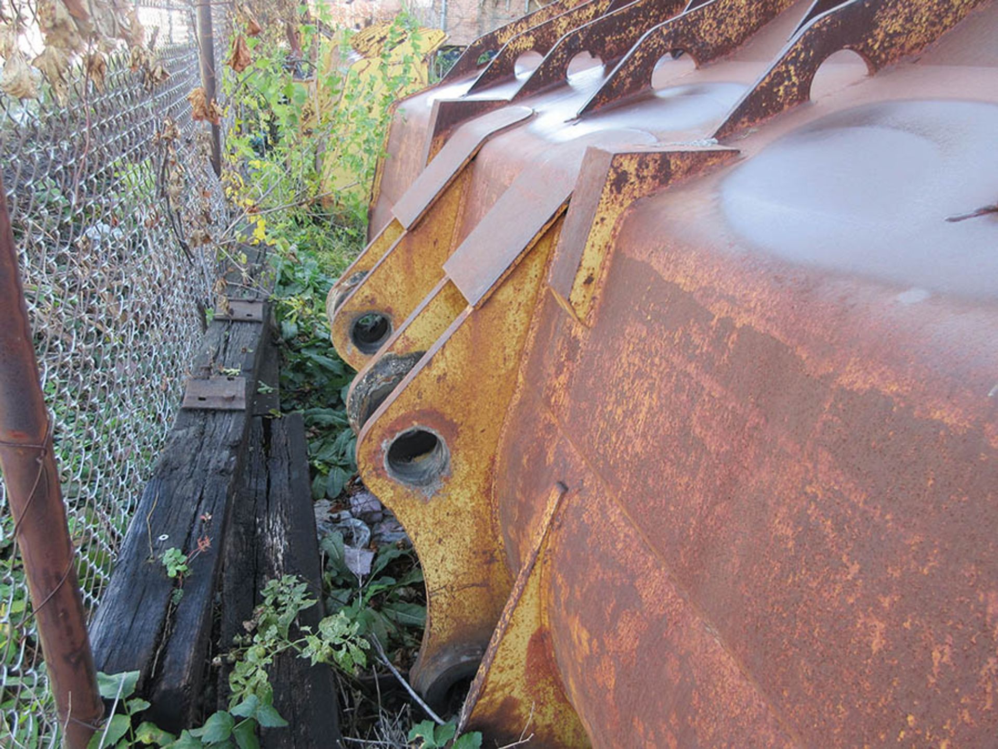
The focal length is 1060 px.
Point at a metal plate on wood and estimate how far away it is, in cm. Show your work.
Position in the image: (215, 394)
Endpoints: (184, 395), (246, 392)
Span in the image = √((246 − 184)² + (395 − 392)²) = 62 px
Actual span ≈ 19.4 cm
Depth = focal length × actual span / span in the image = 1060 × 19.4 / 62 = 331.7 cm
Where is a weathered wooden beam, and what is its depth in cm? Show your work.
Position in the image: (181, 525)
Endpoints: (148, 714), (235, 322)
Span in the image = √((235 − 148)² + (714 − 322)²) = 402 px
Actual span ≈ 97.5 cm
Depth = focal length × actual span / span in the image = 1060 × 97.5 / 402 = 257.1 cm
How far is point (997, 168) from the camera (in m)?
1.588
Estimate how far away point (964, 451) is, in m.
1.333
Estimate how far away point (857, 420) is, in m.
1.430
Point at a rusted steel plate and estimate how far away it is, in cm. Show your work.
Position in the image: (453, 470)
Endpoints: (429, 694), (557, 223)
Span in the image = √((557 − 429)² + (694 − 223)²) = 488 px
Actual span ≈ 108.5 cm
Depth = focal length × actual span / span in the image = 1060 × 108.5 / 488 = 235.7 cm
